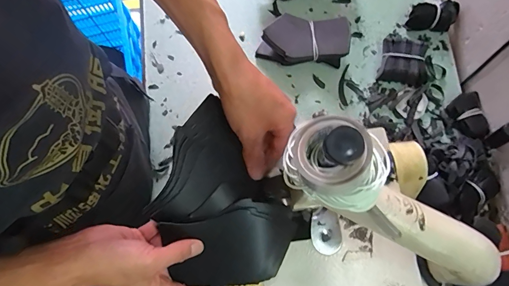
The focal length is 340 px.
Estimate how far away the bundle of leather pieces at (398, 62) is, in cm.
58.0
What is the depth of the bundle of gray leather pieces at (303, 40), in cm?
58.6
